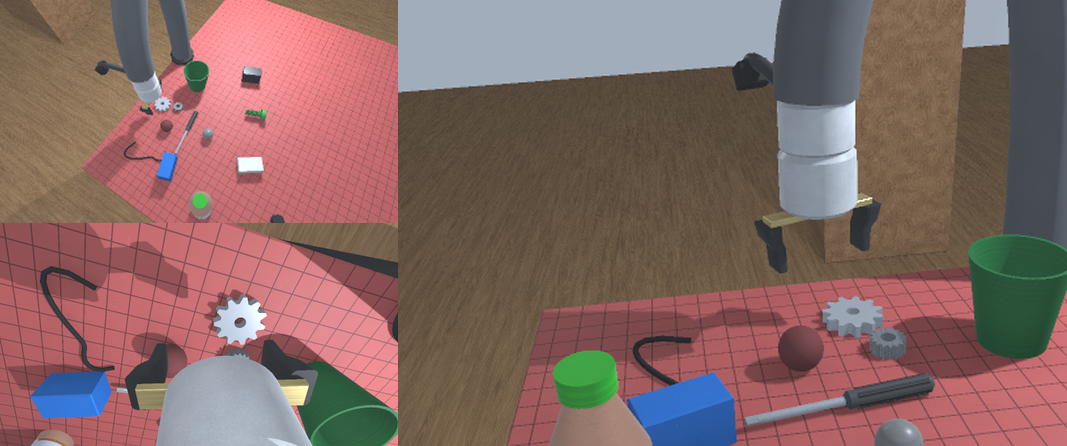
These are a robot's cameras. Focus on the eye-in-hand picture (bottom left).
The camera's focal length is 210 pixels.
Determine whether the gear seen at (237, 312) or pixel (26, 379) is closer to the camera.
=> gear seen at (237, 312)
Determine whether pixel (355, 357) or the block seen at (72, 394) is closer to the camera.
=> block seen at (72, 394)
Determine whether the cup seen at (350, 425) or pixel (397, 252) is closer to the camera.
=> cup seen at (350, 425)
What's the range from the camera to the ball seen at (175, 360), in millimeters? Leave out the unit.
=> 223
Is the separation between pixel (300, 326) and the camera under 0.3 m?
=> Yes.
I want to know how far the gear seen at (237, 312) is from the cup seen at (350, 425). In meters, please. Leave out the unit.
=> 0.196
